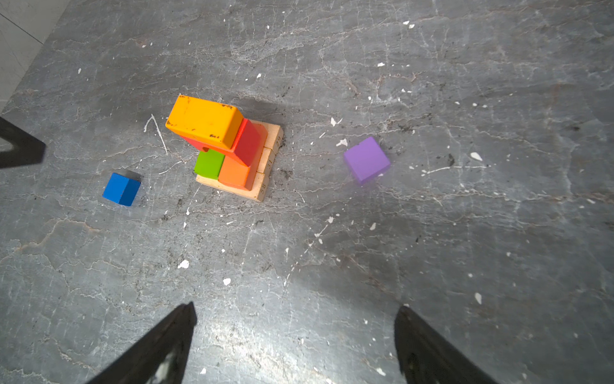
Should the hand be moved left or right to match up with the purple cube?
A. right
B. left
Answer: A
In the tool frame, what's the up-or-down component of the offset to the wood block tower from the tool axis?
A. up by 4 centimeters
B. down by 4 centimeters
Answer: A
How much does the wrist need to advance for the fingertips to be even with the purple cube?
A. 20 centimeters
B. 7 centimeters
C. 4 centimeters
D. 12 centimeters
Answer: D
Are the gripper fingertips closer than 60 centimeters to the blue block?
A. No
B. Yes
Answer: B
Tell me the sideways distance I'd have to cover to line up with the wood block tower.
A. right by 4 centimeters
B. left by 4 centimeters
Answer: B
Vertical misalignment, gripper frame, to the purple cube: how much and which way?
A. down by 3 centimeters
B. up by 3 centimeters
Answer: B
